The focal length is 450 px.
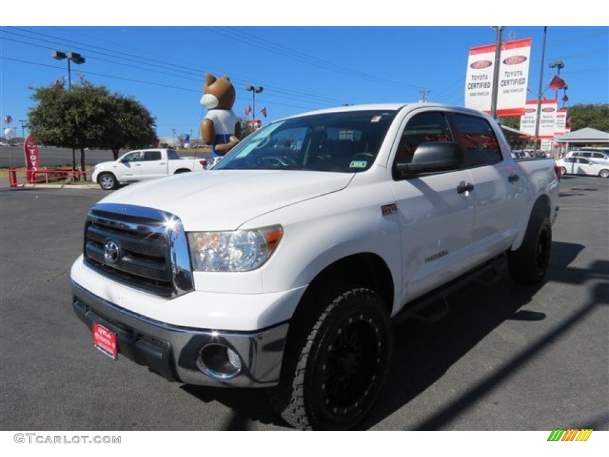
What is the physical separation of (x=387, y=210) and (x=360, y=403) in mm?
1120

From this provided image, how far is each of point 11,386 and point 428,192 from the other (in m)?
3.08

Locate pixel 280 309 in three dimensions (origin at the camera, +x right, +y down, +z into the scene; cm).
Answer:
(-11, 37, 205)

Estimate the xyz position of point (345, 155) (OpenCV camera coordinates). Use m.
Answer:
(0.28, -0.49, 3.01)

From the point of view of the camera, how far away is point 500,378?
123 inches

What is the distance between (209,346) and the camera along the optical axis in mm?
2059

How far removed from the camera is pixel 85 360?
3.40 m

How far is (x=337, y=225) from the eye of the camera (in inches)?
92.2

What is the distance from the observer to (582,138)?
134 ft

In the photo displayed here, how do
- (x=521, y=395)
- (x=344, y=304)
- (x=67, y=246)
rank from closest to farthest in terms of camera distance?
(x=344, y=304), (x=521, y=395), (x=67, y=246)

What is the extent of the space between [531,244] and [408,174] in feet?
8.15

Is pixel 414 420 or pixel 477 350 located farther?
pixel 477 350

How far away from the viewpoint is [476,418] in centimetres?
265

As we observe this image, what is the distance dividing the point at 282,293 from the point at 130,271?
2.88 ft

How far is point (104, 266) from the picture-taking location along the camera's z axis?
263cm

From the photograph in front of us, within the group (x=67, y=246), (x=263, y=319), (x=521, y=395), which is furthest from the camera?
(x=67, y=246)

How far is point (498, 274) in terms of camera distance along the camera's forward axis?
173 inches

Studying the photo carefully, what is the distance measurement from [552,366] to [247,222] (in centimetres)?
260

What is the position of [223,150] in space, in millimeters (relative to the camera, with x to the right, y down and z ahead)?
(-2432, -2360, 13609)

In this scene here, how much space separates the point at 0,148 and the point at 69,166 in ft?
82.8

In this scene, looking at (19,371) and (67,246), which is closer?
(19,371)

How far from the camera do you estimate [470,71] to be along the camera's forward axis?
16.5 m

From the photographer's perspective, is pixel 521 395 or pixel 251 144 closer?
pixel 521 395
